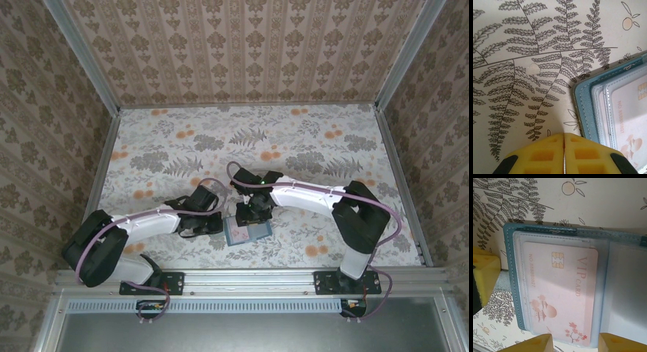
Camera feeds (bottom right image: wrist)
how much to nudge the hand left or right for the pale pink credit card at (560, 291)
Laterally, the pale pink credit card at (560, 291) lies away from the gripper tips by 0.4 inches left.
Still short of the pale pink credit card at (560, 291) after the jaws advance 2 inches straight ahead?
No
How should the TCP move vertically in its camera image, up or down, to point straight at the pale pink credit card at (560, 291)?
In the camera picture, the jaws need to travel toward the pale pink credit card at (560, 291) by going up.
